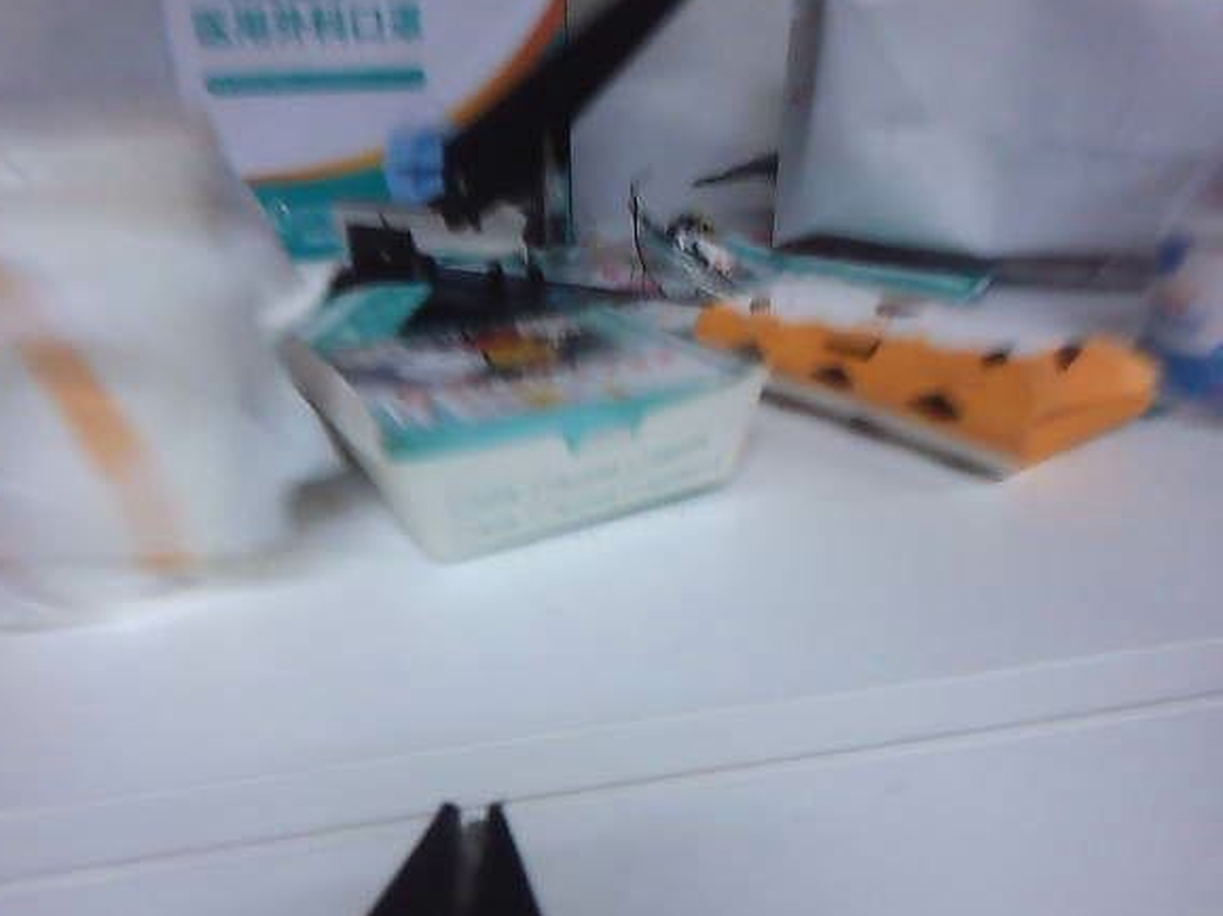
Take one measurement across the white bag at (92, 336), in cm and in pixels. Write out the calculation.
Physical size ~ 12.1 cm
Opposite edges: (75, 121), (113, 592)
Apparent size = sqrt((113 - 75)**2 + (592 - 121)**2) = 473 px
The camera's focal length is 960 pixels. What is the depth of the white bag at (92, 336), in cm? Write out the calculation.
Depth = focal length * physical size / apparent size = 960 * 12.1 / 473 = 24.6 cm
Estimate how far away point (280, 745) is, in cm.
21.5
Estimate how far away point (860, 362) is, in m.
0.342
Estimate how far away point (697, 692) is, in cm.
22.8
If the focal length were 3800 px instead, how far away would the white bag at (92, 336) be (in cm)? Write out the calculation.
Depth = focal length * physical size / apparent size = 3800 * 12.1 / 473 = 97.2 cm
